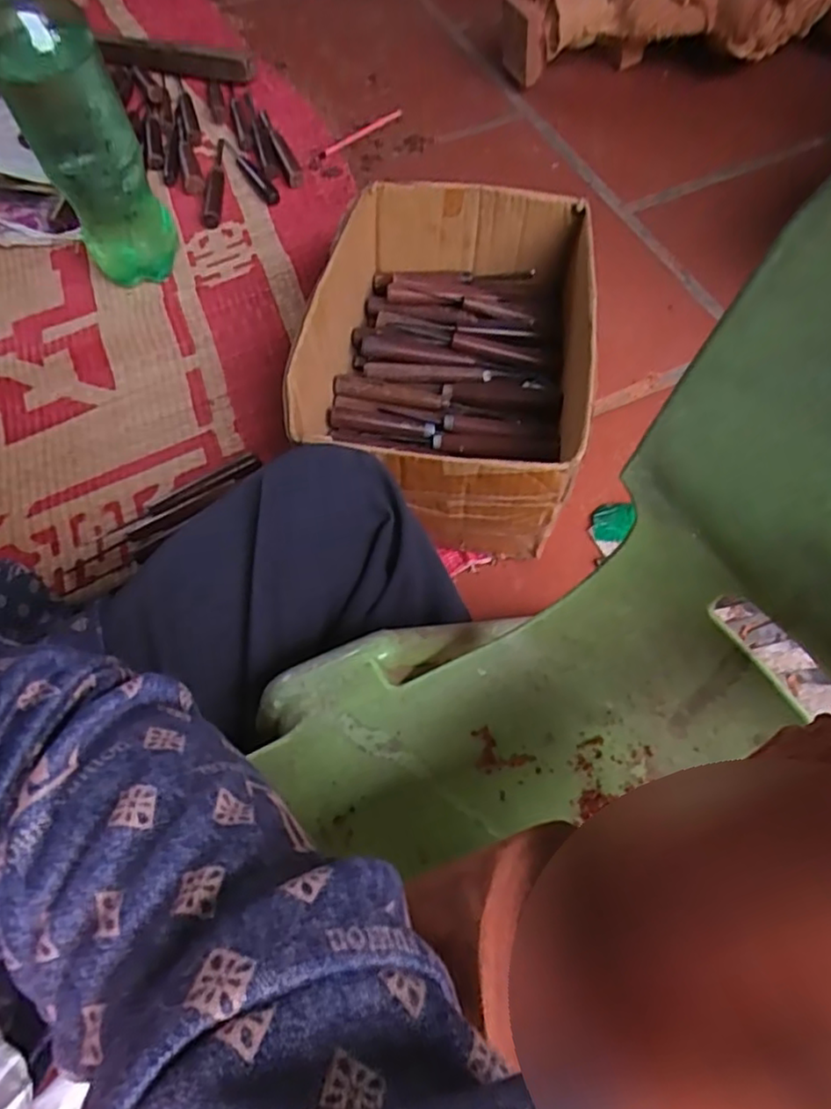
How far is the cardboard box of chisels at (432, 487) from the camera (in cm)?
64.3
